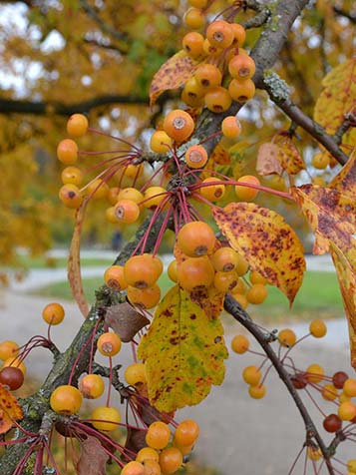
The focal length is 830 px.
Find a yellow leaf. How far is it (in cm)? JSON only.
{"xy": [181, 352], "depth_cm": 25.6}
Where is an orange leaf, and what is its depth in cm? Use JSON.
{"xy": [77, 261], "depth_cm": 29.7}
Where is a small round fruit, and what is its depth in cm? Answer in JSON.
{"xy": [195, 238], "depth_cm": 22.9}
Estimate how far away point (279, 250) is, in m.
0.239
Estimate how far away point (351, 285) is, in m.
0.231
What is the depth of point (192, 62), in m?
0.318
